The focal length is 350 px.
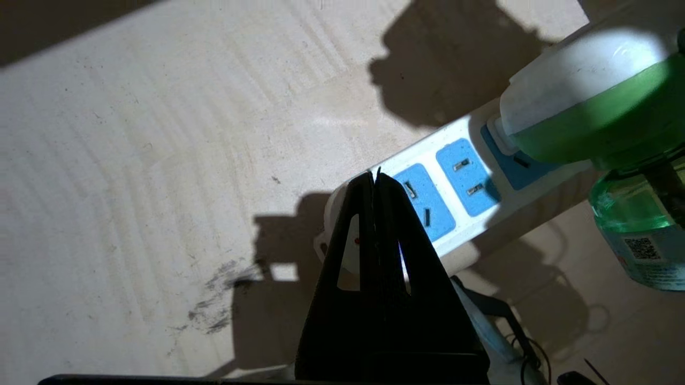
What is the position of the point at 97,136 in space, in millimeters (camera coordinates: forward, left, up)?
(183, 128, 32)

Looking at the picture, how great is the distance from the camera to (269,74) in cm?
19.5

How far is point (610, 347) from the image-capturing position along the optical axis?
1004 millimetres

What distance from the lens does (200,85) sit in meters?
0.191

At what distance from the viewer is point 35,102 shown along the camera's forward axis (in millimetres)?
182

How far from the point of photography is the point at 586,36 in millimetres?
105

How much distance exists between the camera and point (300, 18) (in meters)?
0.200

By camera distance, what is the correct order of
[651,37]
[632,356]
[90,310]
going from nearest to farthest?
[651,37] < [90,310] < [632,356]

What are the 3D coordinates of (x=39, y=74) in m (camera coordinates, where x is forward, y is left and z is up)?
(0.183, 0.158, 0.065)

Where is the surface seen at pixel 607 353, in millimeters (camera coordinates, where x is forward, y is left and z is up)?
(1003, -758, -447)

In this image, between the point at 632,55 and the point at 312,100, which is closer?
the point at 632,55

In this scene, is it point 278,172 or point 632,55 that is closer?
point 632,55

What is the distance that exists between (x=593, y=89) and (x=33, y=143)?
0.803ft

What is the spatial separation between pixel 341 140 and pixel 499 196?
86 millimetres

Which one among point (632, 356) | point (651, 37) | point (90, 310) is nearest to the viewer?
point (651, 37)

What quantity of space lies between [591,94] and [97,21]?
232 millimetres

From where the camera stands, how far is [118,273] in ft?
0.581

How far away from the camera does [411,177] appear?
0.541 ft

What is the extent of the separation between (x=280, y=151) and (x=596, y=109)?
0.140 m

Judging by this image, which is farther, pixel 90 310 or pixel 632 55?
pixel 90 310

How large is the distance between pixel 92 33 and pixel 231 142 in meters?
0.095

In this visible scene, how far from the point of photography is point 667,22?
93mm
